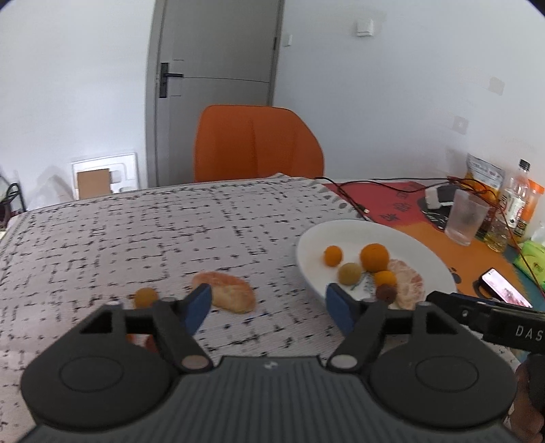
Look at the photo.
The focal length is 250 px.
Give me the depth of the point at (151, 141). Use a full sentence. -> The camera is separated from the point at (151, 141) by 144.1 centimetres.
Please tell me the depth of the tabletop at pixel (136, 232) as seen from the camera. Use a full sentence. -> Looking through the camera, the tabletop at pixel (136, 232) is about 33.1 centimetres away.
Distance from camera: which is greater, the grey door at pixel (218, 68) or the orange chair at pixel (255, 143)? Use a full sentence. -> Of the two, the grey door at pixel (218, 68) and the orange chair at pixel (255, 143), the farther is the grey door.
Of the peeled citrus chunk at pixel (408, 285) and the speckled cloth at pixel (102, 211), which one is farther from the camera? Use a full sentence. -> Given the speckled cloth at pixel (102, 211) and the peeled citrus chunk at pixel (408, 285), the farther one from the lens is the speckled cloth.
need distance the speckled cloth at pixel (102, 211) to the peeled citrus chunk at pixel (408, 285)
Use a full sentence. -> The speckled cloth at pixel (102, 211) and the peeled citrus chunk at pixel (408, 285) sit about 48.3 centimetres from each other.
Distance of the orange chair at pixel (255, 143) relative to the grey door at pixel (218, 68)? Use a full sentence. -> The grey door at pixel (218, 68) and the orange chair at pixel (255, 143) are 99.2 centimetres apart.
